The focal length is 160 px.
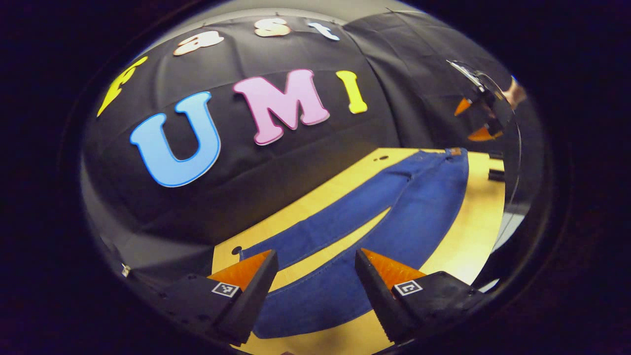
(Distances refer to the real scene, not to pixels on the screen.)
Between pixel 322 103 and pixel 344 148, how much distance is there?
0.257 m

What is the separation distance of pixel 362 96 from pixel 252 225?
0.933 meters

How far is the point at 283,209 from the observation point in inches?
24.36

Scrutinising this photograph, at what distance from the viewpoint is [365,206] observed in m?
0.478

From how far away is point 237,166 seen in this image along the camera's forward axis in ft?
1.549

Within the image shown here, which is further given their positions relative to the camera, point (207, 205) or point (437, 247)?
point (207, 205)

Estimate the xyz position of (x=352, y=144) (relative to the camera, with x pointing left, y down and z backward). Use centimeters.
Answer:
(-18.7, -20.8, -74.7)

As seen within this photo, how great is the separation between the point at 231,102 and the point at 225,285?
0.550 meters

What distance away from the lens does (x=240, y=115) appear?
0.435m

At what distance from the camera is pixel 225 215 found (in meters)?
0.489

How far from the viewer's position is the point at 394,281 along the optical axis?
0.071m

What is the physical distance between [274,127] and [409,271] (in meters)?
0.559

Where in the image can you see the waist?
(451, 153)

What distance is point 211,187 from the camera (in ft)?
1.443

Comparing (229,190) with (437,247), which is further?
(229,190)

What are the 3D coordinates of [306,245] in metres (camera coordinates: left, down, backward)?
(0.023, 0.205, -0.409)

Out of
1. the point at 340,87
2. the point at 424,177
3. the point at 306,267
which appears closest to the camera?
the point at 306,267

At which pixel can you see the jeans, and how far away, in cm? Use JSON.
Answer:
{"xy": [394, 212], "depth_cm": 39.5}

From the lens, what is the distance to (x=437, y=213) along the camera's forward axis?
31.3 cm
